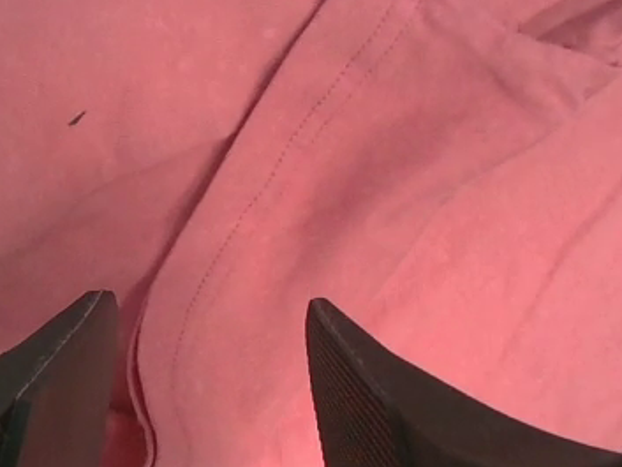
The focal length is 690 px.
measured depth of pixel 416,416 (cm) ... 8.4
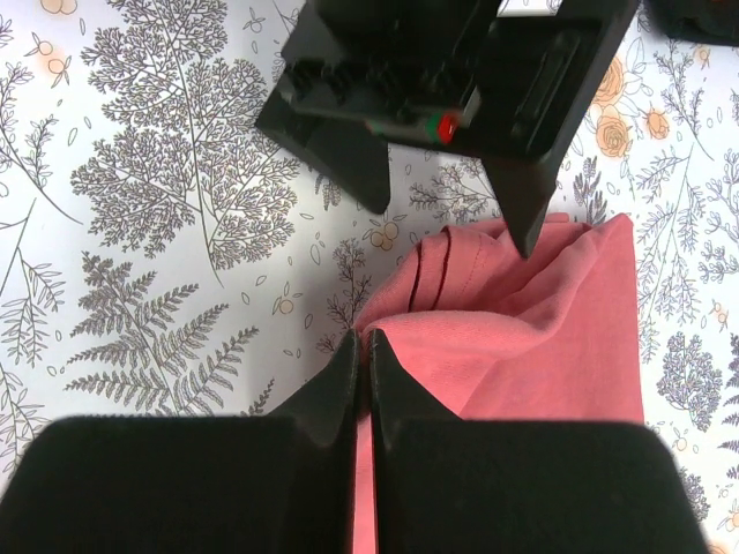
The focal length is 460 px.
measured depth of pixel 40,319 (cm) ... 21.1
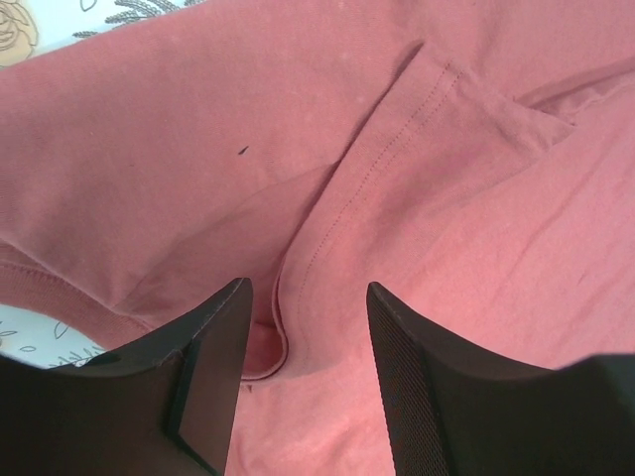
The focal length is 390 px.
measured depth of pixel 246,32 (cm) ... 15.1
